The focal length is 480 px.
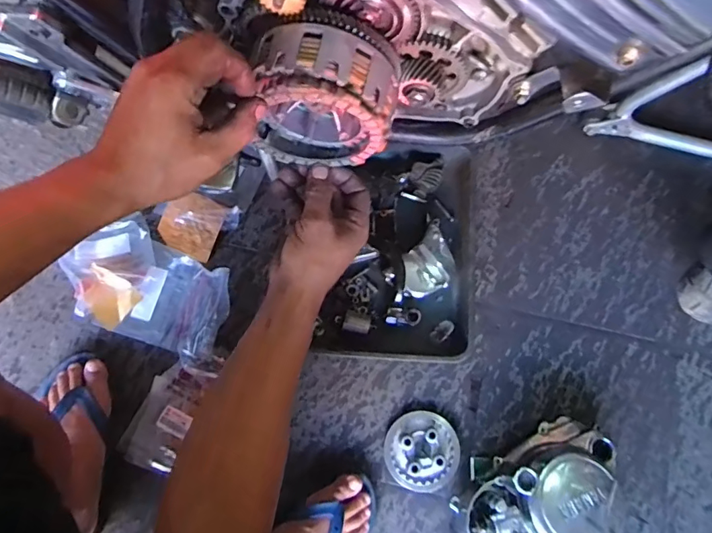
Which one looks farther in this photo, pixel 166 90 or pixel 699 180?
pixel 699 180

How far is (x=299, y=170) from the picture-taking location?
44.9 cm

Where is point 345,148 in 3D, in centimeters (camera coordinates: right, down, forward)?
(-1.0, -10.9, 44.1)

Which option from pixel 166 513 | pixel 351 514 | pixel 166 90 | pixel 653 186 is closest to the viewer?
pixel 166 90

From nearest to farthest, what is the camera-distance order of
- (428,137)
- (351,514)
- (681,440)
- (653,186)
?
(428,137) → (351,514) → (681,440) → (653,186)

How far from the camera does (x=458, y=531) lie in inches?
27.01

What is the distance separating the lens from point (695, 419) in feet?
2.461

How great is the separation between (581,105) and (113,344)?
0.691m

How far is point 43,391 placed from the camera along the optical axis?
0.678 metres

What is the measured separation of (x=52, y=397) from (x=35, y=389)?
0.046m

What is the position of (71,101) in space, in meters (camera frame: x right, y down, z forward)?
(-0.263, -0.152, 0.428)

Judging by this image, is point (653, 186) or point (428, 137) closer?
point (428, 137)

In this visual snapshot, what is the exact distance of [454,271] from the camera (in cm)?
75.3

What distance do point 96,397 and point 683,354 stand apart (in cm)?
89.4

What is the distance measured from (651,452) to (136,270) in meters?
0.840

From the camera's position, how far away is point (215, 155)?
12.78 inches

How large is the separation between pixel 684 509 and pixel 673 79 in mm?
619

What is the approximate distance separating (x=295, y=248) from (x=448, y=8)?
0.219 meters

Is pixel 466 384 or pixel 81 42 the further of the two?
pixel 466 384

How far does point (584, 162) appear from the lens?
2.717 feet

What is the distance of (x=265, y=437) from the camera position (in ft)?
1.323

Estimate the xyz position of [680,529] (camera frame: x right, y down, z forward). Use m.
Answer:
(0.471, 0.383, 0.714)

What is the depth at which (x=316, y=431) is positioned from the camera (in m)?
0.713
